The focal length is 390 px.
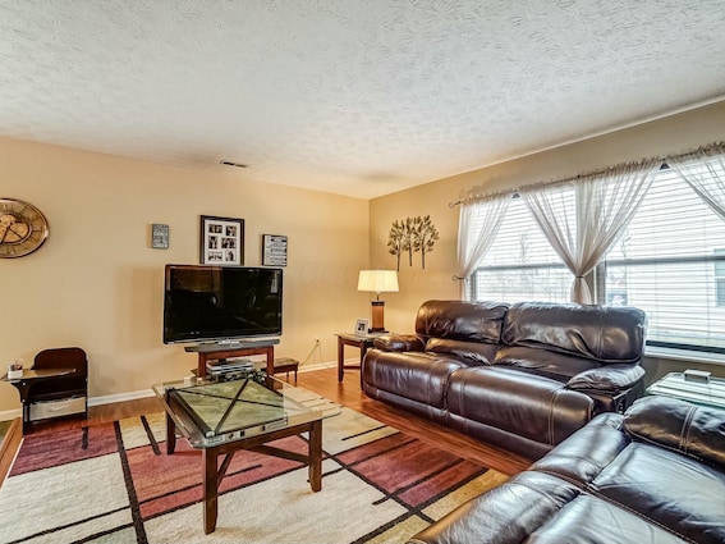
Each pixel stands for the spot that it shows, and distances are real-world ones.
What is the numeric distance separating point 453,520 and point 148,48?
2.53 m

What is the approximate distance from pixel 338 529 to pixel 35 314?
3295 millimetres

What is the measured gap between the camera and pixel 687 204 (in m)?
2.75

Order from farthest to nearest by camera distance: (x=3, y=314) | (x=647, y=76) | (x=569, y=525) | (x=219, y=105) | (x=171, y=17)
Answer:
(x=3, y=314), (x=219, y=105), (x=647, y=76), (x=171, y=17), (x=569, y=525)

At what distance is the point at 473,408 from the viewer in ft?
8.77

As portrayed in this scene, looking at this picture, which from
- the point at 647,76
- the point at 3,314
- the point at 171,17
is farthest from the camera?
the point at 3,314

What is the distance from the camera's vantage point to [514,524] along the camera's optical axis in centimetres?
112

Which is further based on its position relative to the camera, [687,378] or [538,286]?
[538,286]

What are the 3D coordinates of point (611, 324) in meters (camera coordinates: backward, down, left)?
(-2.74, 0.38, -1.79)

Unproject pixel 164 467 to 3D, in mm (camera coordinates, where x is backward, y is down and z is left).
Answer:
(-2441, 1190, 1201)

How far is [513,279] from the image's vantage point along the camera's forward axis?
3.89 m

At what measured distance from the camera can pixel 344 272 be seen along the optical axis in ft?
17.8

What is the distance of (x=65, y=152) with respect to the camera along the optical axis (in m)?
3.64

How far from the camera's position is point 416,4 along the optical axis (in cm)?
173

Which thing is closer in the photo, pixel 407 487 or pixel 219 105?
pixel 407 487

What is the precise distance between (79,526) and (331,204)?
4132 millimetres

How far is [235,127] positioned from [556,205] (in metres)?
2.82

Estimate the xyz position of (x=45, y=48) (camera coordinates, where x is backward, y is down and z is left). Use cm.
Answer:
(-210, -116, 164)

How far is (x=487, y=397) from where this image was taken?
8.50ft

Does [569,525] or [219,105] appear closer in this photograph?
[569,525]

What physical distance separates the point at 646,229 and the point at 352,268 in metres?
3.48

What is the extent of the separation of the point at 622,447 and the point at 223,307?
3482 millimetres

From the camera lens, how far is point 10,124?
313 cm
